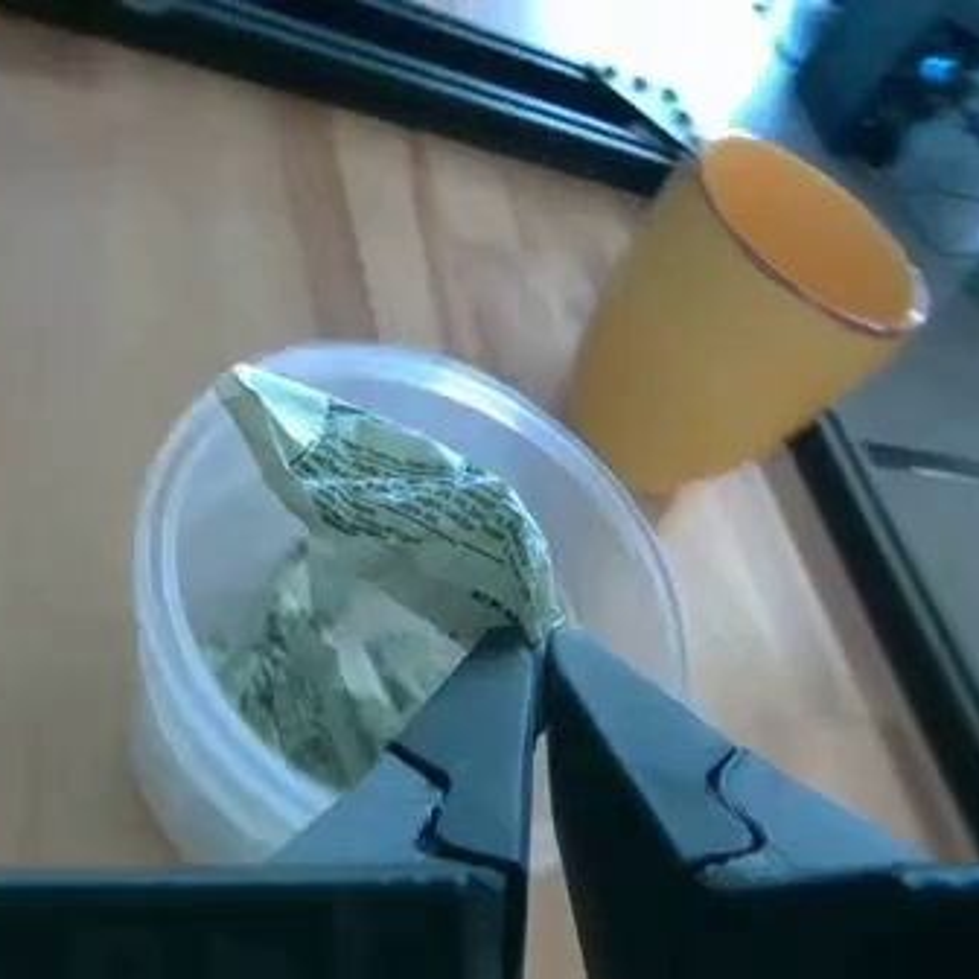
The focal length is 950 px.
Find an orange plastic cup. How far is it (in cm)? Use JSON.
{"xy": [759, 307], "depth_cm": 26.5}
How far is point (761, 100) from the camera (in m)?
2.972
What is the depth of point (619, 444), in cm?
32.6
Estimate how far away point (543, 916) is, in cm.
23.6
